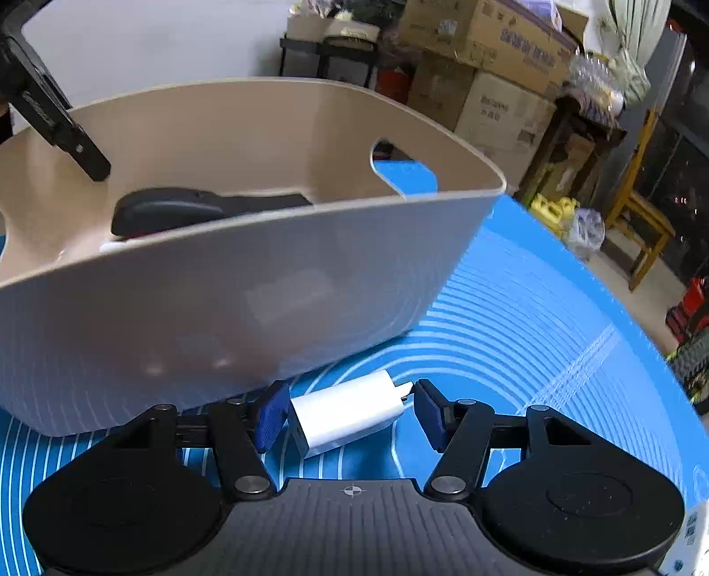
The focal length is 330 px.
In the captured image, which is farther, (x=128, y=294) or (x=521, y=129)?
(x=521, y=129)

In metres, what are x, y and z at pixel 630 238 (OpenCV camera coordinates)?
(1.555, -0.316, 1.387)

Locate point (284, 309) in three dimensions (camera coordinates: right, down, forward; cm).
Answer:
(-2.7, 0.8, 12.8)

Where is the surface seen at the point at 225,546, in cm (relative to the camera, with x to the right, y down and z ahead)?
(-2.0, 3.9, 3.7)

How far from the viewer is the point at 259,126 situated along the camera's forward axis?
0.837 feet

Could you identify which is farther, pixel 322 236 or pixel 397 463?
pixel 397 463

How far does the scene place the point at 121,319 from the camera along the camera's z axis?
86mm

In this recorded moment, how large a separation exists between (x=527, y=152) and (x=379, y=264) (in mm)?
1077

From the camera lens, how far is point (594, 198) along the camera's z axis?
5.060 feet

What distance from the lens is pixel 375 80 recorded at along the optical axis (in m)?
0.894

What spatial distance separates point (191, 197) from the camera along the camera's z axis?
0.228 meters

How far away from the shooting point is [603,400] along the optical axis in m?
0.222

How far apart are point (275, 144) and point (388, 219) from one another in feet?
0.679

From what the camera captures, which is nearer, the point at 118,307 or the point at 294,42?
the point at 118,307

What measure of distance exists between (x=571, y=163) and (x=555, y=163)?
0.529 feet

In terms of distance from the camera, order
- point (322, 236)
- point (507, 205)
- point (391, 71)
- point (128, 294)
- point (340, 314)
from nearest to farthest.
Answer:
point (128, 294) < point (322, 236) < point (340, 314) < point (507, 205) < point (391, 71)

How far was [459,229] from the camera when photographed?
15.1 centimetres

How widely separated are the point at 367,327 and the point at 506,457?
0.379 feet

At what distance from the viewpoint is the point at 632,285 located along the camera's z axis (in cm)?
136.3

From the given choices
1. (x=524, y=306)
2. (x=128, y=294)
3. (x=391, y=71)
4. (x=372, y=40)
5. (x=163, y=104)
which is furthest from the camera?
(x=391, y=71)

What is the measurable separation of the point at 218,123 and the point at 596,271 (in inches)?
70.26

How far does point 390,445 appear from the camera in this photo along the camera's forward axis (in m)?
0.171

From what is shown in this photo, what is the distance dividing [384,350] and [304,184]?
0.186 metres
